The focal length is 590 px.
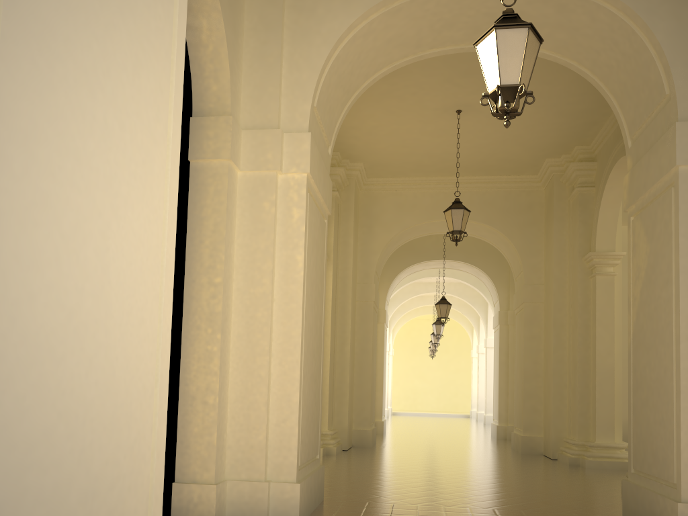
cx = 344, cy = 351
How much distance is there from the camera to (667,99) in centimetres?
590

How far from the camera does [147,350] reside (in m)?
2.63

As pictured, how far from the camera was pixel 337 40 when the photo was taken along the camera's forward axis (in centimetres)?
614

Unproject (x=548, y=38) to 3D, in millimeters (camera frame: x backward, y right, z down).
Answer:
(-6850, 2382, -3647)

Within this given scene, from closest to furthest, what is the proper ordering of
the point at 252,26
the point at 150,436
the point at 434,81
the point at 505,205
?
the point at 150,436 < the point at 252,26 < the point at 434,81 < the point at 505,205

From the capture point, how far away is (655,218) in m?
6.14

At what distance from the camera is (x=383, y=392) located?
19286 millimetres

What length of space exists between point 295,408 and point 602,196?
852 centimetres

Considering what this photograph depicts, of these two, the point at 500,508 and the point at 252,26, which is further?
the point at 500,508

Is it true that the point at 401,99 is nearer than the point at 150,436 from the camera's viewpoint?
No

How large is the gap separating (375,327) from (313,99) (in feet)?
31.3

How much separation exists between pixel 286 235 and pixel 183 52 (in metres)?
3.13

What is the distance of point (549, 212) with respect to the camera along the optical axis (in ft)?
44.5

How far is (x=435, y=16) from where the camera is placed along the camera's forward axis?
662cm

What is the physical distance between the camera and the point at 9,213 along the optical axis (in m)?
1.74

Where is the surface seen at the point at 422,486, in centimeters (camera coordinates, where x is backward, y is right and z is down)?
(-856, 115, 195)

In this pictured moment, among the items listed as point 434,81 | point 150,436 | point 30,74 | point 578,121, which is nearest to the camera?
point 30,74

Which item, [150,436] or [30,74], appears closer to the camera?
[30,74]

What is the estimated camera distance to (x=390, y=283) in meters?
19.0

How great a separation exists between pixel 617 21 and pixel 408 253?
13.0m

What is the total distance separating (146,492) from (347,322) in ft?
36.1

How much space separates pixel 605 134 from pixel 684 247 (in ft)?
22.9

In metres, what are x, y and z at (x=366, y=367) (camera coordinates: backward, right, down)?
(-14.39, 0.55, 0.37)
